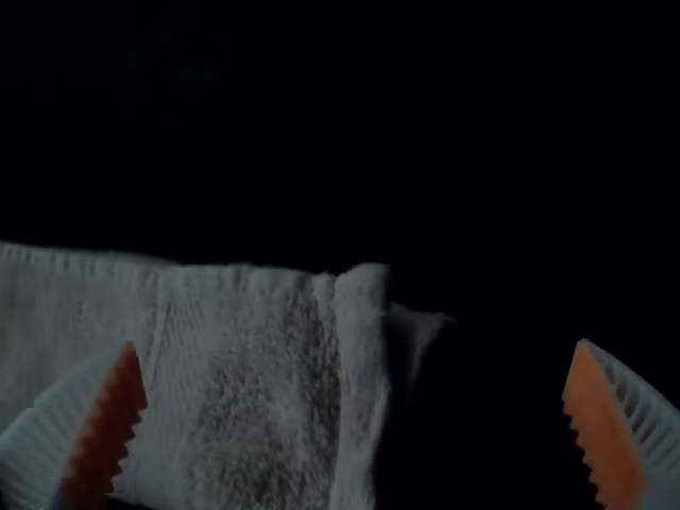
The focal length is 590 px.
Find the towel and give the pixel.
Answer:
(256, 394)

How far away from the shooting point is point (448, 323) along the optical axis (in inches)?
6.97
